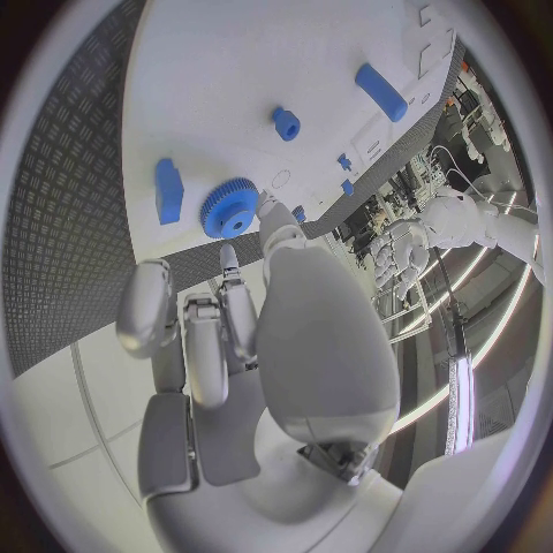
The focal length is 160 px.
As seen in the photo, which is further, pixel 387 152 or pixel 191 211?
pixel 387 152

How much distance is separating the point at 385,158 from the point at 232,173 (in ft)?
1.293

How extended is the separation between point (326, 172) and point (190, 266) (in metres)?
0.246

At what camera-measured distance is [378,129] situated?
15.4 cm

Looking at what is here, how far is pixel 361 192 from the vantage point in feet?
1.462

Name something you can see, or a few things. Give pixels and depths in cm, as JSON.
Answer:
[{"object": "gear", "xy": [229, 206], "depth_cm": 13.1}, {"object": "blue block", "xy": [168, 190], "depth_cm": 6.5}]

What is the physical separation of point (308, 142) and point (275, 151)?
0.123ft

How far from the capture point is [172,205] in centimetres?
7.2

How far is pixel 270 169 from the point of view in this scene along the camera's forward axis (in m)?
0.140

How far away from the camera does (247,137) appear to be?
0.091 meters

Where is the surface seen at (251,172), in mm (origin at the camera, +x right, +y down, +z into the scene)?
(-18, -75, 128)

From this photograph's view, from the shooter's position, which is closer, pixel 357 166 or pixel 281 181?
pixel 281 181

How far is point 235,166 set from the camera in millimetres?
111

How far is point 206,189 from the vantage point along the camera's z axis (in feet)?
0.372

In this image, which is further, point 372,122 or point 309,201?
point 309,201

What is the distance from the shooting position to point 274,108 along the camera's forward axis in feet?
0.257

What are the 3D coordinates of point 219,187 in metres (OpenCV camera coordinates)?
(-0.044, -0.060, 0.119)
